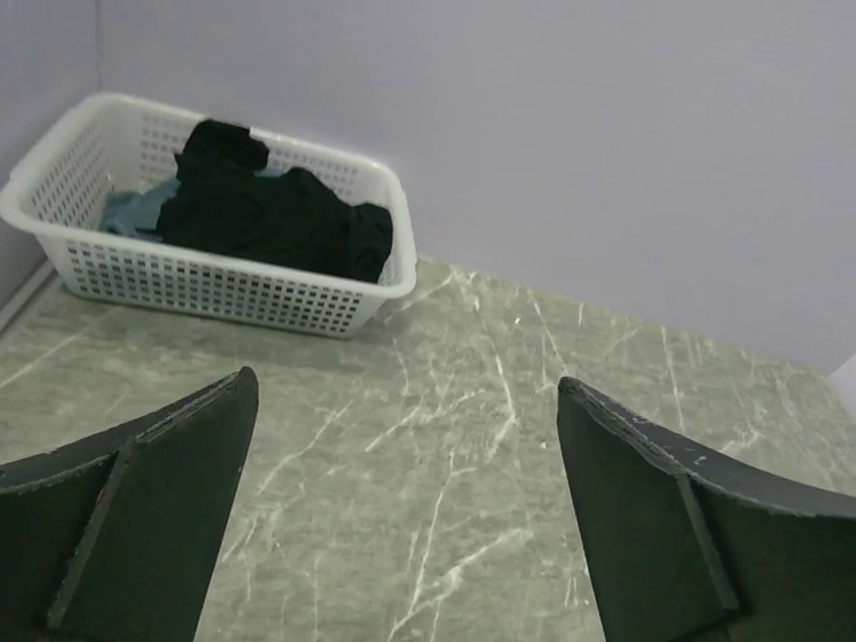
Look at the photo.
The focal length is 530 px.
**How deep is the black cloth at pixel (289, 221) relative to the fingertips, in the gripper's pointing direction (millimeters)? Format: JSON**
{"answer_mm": 339}

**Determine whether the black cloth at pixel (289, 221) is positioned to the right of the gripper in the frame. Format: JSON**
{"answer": false}

